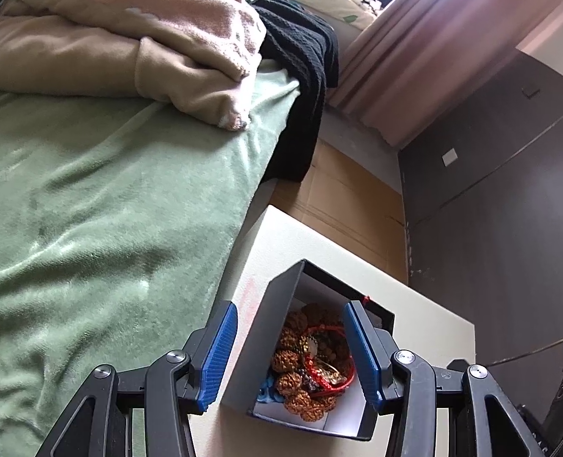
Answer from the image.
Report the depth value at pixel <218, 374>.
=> It's about 80mm away.
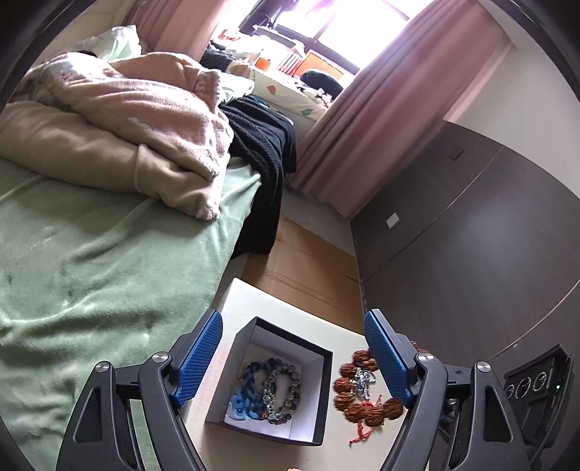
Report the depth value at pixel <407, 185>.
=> It's about 1291mm away.
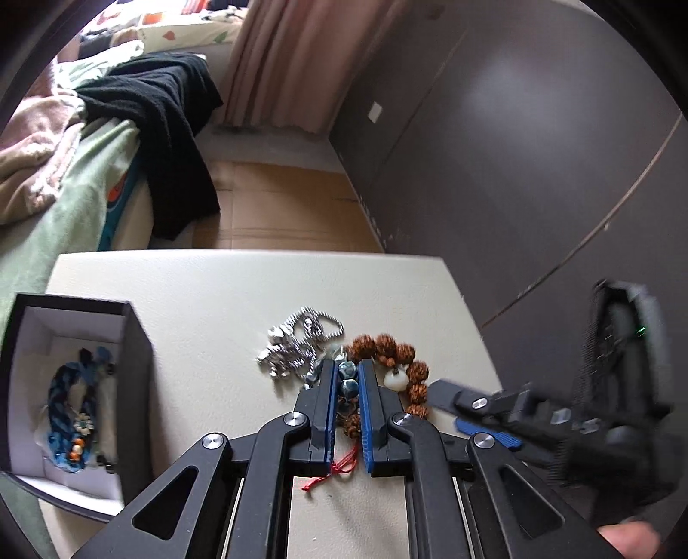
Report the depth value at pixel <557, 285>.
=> It's about 438mm away.
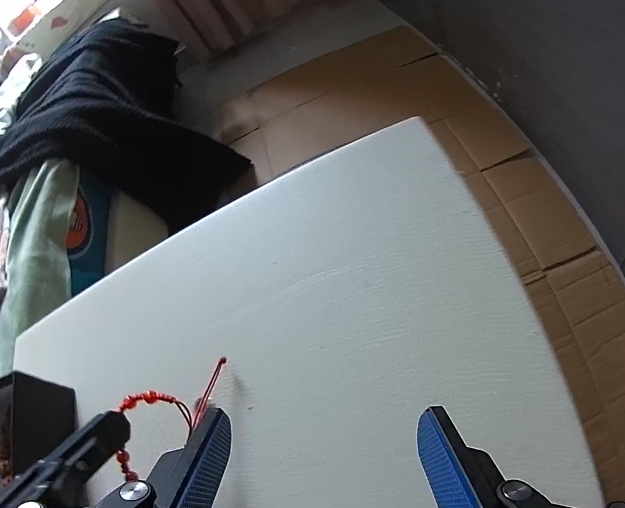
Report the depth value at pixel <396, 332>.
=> It's about 179mm away.
